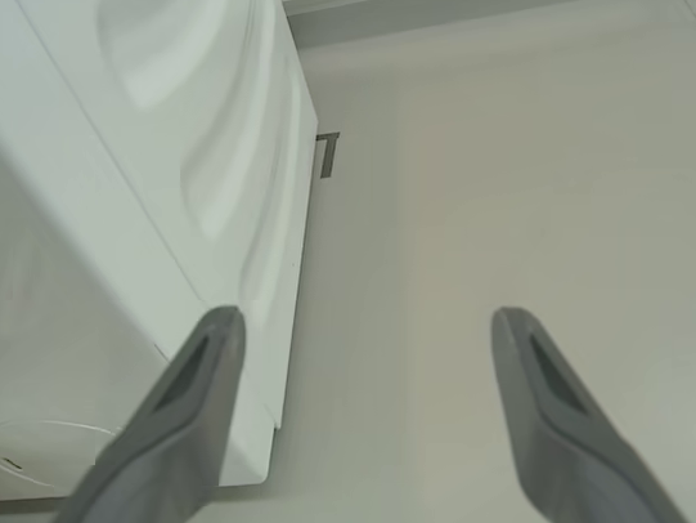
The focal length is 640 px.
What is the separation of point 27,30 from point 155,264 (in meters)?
0.122

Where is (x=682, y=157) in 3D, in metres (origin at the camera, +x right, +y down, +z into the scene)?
(0.334, -0.103, 0.645)

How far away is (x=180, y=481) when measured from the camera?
8.0cm

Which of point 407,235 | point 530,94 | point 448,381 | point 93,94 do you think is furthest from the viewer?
point 530,94

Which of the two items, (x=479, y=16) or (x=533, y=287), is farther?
(x=479, y=16)

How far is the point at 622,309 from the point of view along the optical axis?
523 mm

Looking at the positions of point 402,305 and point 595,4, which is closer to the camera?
point 402,305

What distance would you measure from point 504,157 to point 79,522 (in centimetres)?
69.4

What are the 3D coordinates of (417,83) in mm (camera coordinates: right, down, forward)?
(93, -242, 891)

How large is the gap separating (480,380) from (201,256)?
0.250m

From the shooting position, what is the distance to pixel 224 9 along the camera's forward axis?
488 millimetres

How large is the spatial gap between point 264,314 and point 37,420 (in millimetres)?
177

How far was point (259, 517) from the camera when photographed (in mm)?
458

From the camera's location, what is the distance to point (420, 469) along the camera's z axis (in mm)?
458

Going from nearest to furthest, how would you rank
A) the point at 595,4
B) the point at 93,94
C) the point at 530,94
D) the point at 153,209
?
the point at 93,94, the point at 153,209, the point at 530,94, the point at 595,4

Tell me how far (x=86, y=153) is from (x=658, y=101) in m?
0.654

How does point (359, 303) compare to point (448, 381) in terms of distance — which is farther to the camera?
point (359, 303)

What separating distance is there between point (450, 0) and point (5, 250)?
0.943 metres

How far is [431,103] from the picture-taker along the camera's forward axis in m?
0.839

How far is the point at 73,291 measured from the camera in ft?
0.955

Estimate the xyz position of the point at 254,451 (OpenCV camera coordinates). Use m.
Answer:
(-0.066, 0.131, 0.425)

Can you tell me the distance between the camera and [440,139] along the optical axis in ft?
2.540

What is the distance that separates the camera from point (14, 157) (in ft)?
0.790
